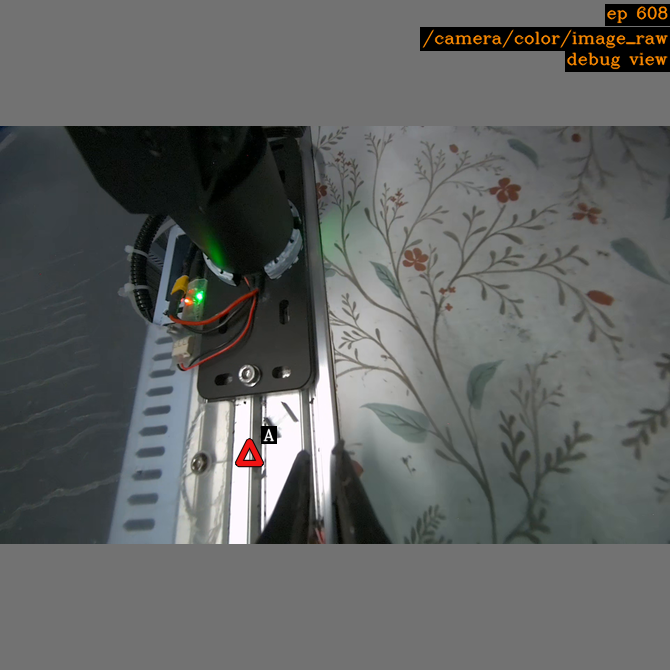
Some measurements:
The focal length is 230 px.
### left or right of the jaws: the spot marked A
Relative to my fingers, the spot marked A is on my left.

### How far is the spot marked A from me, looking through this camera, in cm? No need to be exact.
From the look of it, the spot marked A is 13 centimetres from the camera.

